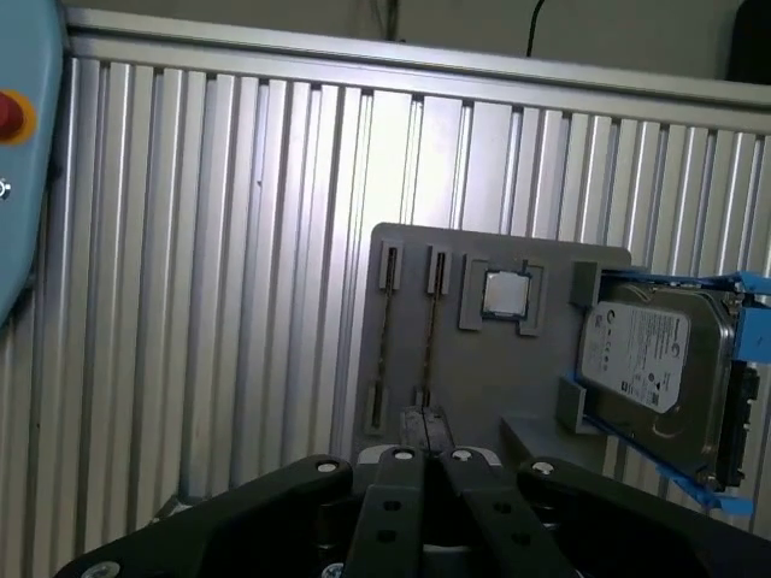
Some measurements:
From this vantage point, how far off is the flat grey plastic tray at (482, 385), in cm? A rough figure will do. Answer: 37 centimetres.
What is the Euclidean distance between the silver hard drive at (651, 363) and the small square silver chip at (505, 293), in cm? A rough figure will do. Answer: 11 centimetres.
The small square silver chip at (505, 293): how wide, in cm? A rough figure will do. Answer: 3 centimetres.
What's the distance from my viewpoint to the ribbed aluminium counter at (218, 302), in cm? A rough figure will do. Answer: 37 centimetres.
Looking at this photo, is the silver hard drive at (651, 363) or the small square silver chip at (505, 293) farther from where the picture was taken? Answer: The small square silver chip.
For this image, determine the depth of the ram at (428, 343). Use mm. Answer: 367 millimetres.
